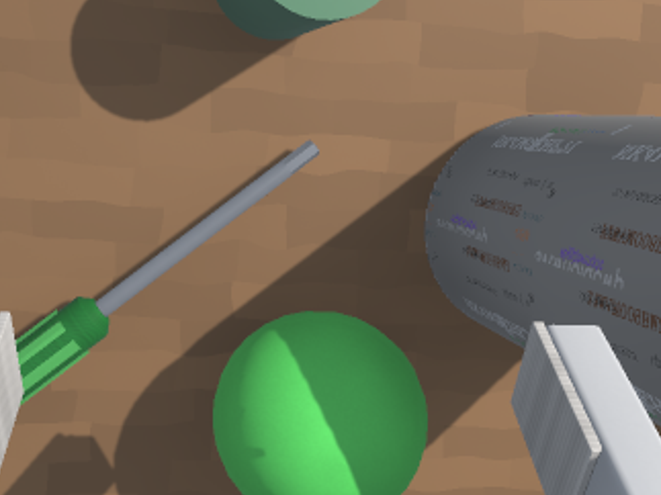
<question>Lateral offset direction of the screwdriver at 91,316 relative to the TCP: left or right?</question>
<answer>Left</answer>
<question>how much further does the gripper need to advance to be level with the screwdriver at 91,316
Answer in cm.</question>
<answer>7.0 cm</answer>
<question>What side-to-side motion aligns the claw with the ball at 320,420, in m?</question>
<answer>0.015 m to the right</answer>
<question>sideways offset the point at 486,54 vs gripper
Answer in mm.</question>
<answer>68 mm to the right</answer>
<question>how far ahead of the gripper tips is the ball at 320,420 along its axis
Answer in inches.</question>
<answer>1.3 in</answer>
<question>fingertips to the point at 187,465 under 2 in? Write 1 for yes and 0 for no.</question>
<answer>0</answer>
